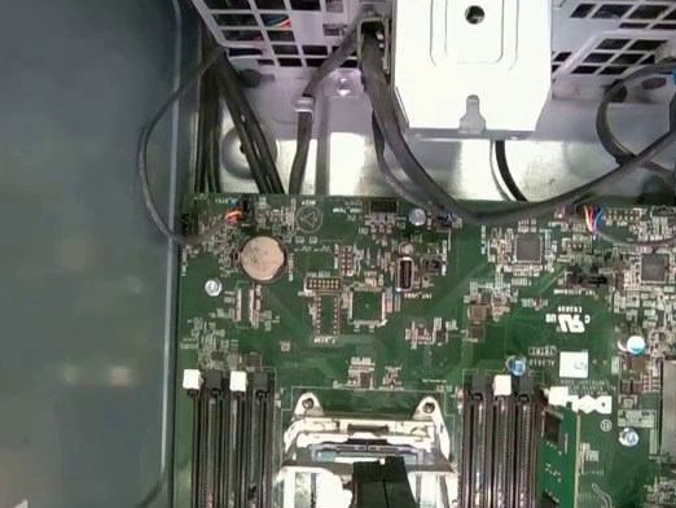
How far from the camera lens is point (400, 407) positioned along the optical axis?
0.235 m

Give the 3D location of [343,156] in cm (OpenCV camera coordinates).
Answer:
(0.3, -4.8, 25.6)

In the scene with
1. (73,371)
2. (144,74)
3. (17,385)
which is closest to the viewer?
(17,385)

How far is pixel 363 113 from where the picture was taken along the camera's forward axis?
0.257 m

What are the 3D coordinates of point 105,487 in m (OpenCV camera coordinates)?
(-0.083, 0.084, 0.182)

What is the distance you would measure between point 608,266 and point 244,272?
0.552 ft

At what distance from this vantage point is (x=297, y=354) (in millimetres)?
238

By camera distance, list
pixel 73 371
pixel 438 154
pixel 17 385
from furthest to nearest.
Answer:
pixel 438 154
pixel 73 371
pixel 17 385

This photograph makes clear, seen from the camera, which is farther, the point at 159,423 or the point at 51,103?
the point at 159,423

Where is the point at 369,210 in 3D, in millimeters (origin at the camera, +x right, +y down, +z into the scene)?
(15, -20, 239)

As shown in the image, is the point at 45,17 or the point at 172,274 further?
the point at 172,274

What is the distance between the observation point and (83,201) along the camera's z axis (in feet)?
0.546

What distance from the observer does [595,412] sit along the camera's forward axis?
231mm

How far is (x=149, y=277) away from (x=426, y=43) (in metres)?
0.144

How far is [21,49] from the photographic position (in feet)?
0.445

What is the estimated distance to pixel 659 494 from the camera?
0.747 feet

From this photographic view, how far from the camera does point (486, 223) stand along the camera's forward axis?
224mm

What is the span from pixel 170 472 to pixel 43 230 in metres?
0.142

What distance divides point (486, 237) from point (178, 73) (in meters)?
0.161

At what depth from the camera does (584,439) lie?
231mm

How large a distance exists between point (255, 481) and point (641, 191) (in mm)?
231

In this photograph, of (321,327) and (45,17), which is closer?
(45,17)

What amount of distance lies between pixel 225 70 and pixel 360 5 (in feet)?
0.282
